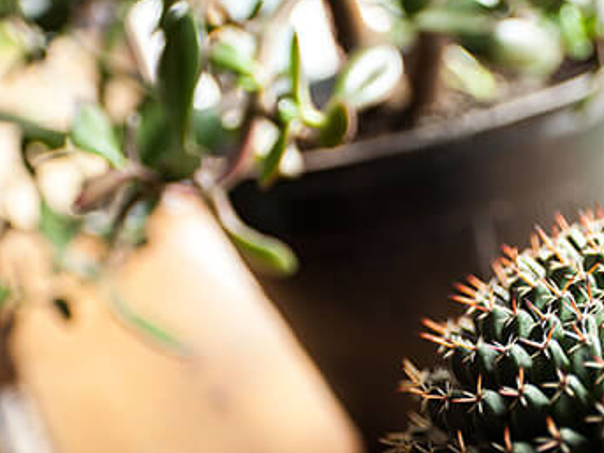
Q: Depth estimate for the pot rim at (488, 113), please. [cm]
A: roughly 40.7cm
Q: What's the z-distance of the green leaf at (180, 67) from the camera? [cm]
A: roughly 25.5cm
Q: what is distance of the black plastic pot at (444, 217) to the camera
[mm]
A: roughly 395mm
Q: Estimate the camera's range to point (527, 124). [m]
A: roughly 0.381m
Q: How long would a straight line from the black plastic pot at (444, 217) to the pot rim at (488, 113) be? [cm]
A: roughly 5.3cm
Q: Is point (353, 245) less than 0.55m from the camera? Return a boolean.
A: true
